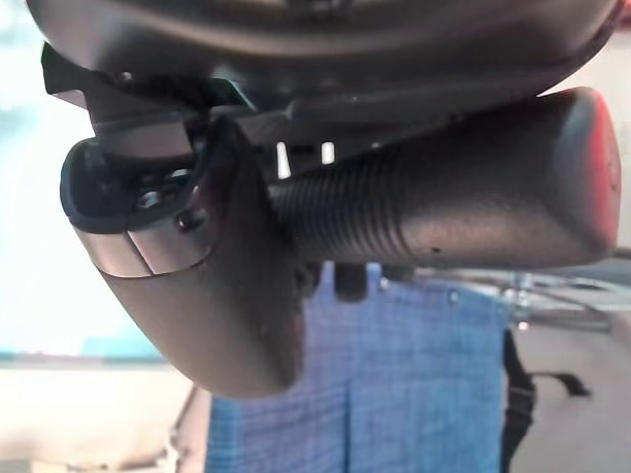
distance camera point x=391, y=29 0.039 m.
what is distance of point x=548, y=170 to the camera 0.046 m.
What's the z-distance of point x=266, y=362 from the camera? 0.072 m.
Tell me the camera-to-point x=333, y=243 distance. 0.066 m.
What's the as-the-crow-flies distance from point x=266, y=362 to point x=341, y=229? 0.036 m.
